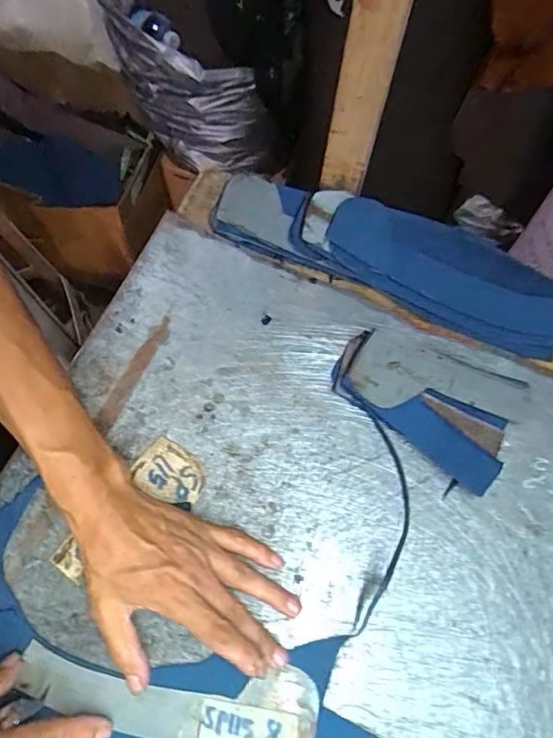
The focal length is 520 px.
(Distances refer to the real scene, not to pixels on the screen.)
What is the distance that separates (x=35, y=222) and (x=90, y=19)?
52.1 centimetres

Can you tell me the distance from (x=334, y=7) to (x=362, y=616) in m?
1.12

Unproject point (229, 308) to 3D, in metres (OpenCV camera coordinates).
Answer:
(-0.045, -0.054, 0.475)

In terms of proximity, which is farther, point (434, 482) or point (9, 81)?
point (9, 81)

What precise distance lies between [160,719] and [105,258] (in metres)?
1.20

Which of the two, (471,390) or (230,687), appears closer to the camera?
(230,687)

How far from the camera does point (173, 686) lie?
34.7cm

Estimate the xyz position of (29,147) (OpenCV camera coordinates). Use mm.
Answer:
(-710, -631, 1459)

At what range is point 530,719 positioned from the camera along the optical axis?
36.2 centimetres

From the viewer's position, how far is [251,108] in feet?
3.76

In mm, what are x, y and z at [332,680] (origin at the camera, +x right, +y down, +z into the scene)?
(38, 217, 359)

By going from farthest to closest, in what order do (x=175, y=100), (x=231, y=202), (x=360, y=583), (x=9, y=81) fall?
1. (x=9, y=81)
2. (x=175, y=100)
3. (x=231, y=202)
4. (x=360, y=583)

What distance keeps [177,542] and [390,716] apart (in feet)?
0.61

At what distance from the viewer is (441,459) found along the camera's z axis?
0.43 meters

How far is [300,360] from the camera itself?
45.9 cm

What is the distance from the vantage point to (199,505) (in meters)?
0.40

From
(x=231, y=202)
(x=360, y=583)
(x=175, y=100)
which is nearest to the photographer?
(x=360, y=583)

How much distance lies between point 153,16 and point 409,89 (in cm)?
56.1

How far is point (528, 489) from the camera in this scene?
0.42 m

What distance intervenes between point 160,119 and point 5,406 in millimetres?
1128

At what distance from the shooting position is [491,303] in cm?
46.7

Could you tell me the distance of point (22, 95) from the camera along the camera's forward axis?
1.46m

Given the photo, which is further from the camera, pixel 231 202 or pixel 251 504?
pixel 231 202
